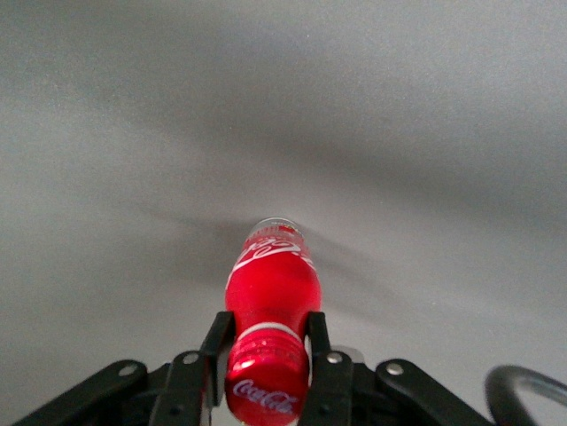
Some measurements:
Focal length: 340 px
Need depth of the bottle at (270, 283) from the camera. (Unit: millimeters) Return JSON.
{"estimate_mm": 150}
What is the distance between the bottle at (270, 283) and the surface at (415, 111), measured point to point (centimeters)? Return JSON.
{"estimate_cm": 19.1}
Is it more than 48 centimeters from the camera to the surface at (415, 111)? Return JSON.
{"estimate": false}
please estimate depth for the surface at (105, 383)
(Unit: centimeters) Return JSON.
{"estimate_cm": 9.6}
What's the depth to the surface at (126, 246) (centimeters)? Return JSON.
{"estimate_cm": 27.9}
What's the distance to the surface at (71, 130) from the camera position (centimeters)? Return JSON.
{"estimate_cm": 26.3}
